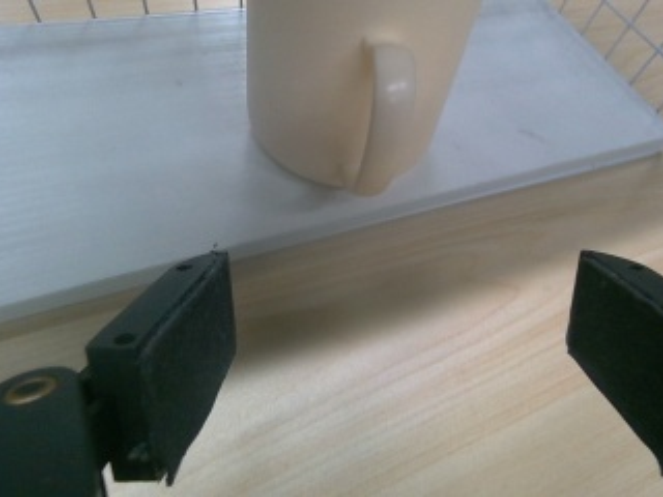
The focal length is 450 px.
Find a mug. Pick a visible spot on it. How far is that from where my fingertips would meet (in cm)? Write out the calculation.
Where the fingertips would meet: at (394, 278), depth ~ 11.4 cm
Mug: at (357, 88), depth ~ 14.6 cm
Forward = object depth - fingertip depth = 14.6 - 11.4 = 3.2 cm
Right of the fingertips ~ -0.9 cm
Down from the fingertips ~ -6.0 cm
Total distance = sqrt(forward**2 + right**2 + down**2) = sqrt(3.2**2 + (-0.9)**2 + (-6.0)**2) = 6.9 cm
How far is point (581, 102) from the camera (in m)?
0.262
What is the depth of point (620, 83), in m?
0.279
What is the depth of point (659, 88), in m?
0.313
